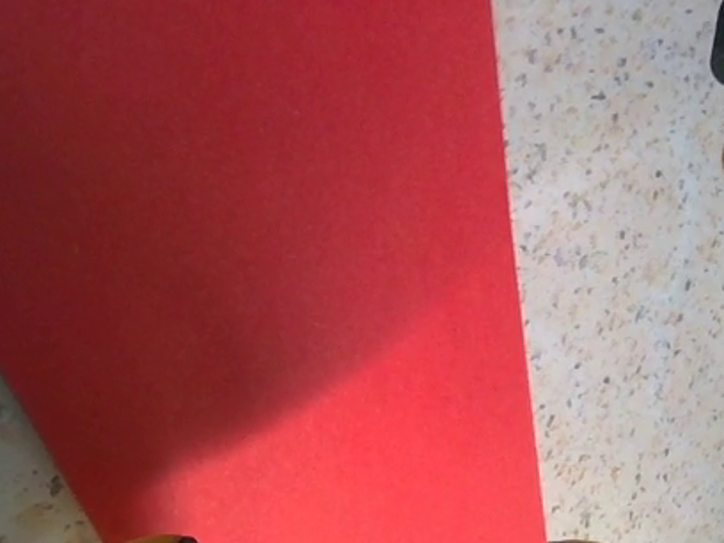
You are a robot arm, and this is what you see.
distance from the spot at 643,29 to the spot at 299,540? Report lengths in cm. 13.8 centimeters
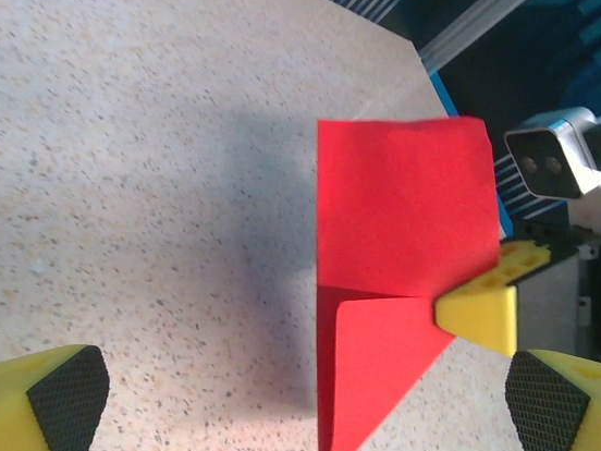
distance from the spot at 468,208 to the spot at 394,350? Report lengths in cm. 8.1 centimeters
